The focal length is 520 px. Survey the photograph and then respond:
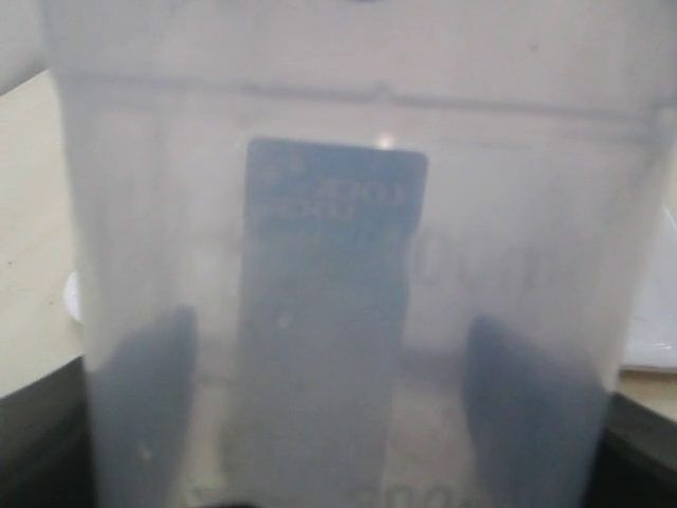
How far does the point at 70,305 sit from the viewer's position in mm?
227

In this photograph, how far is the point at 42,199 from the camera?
0.986 feet

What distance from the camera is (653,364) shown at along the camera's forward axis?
0.604 feet

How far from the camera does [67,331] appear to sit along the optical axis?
215 millimetres

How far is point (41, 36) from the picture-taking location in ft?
1.63

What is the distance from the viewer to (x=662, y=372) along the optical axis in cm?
18.2

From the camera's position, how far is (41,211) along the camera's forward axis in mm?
290

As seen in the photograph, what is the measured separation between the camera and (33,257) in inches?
10.13

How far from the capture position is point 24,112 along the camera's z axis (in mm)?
403
